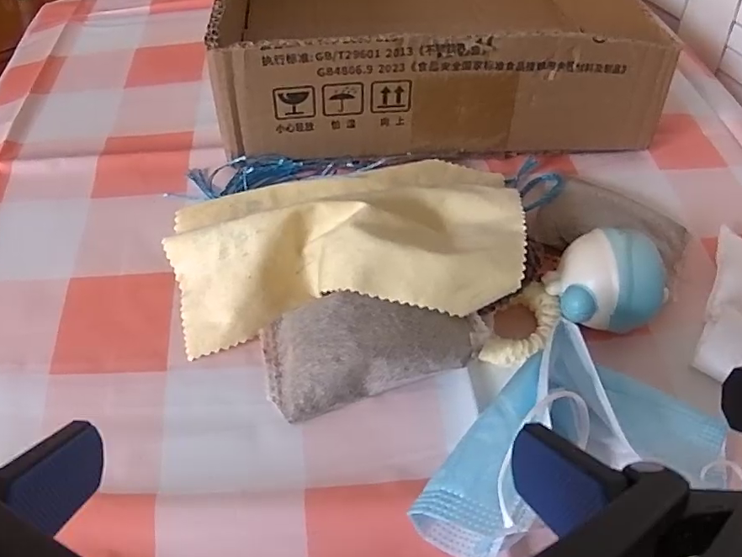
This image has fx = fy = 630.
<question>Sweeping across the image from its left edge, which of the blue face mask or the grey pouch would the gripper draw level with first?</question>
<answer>the grey pouch</answer>
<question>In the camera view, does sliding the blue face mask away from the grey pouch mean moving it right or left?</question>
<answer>right</answer>
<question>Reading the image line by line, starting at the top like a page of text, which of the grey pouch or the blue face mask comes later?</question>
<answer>the blue face mask</answer>
